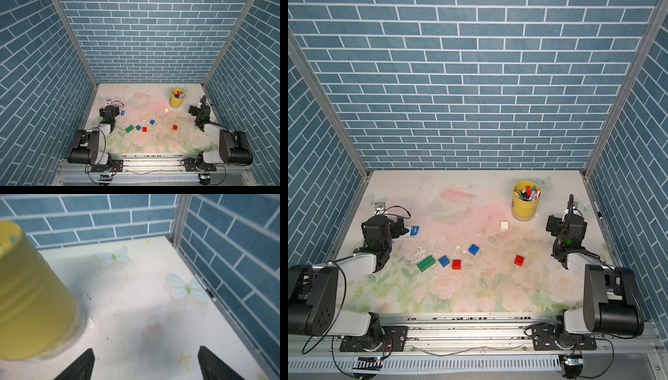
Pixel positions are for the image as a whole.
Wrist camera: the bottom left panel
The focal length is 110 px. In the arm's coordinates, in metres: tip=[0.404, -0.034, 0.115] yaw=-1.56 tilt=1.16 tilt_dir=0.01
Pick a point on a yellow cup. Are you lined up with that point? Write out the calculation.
Yellow cup: pixel (24, 298)
Going straight down, the gripper lands at: (142, 366)
Error right in the picture ≈ -0.115 m
Error up in the picture ≈ 0.035 m
Picture right, in the arm's axes = (cos(yaw), sin(yaw)) = (cos(-1.56), sin(-1.56)) = (0.011, -1.000)
Picture up, in the arm's axes = (-sin(yaw), cos(yaw)) = (1.000, 0.011)
Move = error right × picture right + error up × picture up = -0.115 × (0.011, -1.000) + 0.035 × (1.000, 0.011) = (0.034, 0.115) m
Goal = tip + move = (0.404, -0.034) + (0.034, 0.115) = (0.438, 0.081) m
Length of the move = √(0.034² + 0.115²) = 0.120 m
Lined up (within 0.02 m)? 0.120 ≥ 0.02, so no
